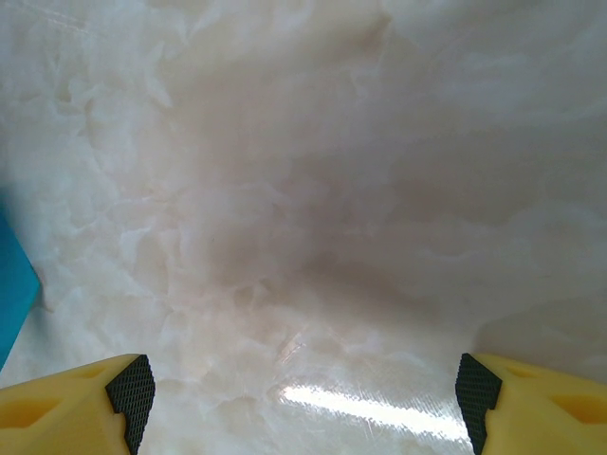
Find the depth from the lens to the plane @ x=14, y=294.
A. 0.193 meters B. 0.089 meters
A.
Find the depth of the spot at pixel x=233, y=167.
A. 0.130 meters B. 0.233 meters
A.
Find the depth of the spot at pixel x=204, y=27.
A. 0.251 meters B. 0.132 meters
B.
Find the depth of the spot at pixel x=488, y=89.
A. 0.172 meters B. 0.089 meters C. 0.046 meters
B.
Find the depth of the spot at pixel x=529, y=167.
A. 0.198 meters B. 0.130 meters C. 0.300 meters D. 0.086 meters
D.
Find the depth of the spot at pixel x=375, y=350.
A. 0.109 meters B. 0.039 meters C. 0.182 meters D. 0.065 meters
A.
